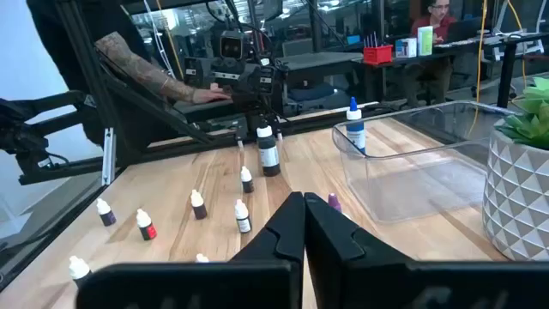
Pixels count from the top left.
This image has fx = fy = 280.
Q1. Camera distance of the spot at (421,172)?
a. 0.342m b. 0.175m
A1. a

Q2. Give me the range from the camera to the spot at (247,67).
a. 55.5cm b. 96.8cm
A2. a

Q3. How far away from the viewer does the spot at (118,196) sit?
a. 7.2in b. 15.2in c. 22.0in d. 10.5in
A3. c

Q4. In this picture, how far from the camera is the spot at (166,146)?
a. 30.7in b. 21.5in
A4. a

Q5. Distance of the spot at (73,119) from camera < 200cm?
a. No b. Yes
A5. b

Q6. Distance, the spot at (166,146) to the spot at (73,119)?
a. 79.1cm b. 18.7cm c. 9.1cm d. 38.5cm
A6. d

